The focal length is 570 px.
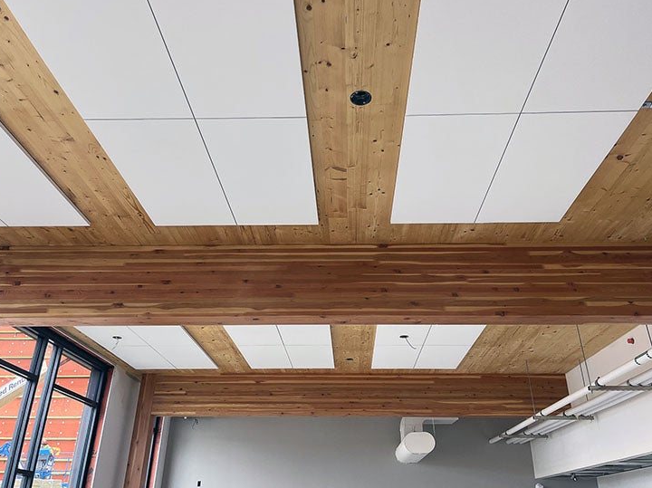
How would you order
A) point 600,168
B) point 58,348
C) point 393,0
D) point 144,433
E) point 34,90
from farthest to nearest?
point 144,433 > point 58,348 > point 600,168 > point 34,90 > point 393,0

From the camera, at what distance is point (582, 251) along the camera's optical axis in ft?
12.8

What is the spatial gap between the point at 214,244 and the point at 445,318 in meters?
1.68

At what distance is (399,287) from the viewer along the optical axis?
152 inches

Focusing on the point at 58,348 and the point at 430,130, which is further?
the point at 58,348

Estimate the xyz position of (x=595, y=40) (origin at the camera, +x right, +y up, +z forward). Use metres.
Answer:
(1.05, 0.80, 2.21)

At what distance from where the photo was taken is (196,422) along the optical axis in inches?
362

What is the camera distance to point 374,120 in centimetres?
275

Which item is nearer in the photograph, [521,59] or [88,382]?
[521,59]

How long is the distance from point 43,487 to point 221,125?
505 cm

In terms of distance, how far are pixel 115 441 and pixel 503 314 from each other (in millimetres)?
5400

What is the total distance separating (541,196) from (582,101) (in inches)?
33.4

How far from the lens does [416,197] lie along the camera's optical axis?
10.9 feet

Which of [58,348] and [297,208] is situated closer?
[297,208]

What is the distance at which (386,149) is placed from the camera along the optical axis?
9.70 ft

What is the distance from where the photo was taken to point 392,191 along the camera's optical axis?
3.34m

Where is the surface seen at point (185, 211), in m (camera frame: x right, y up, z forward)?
(-0.87, 0.20, 3.54)

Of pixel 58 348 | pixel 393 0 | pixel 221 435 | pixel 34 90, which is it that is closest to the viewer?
pixel 393 0

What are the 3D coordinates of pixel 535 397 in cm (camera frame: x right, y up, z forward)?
(270, -197, 733)

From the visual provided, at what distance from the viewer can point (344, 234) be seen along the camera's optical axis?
384 cm

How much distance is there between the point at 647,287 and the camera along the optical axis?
378 cm

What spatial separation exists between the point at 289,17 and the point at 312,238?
6.42ft

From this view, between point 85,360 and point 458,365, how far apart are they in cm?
440
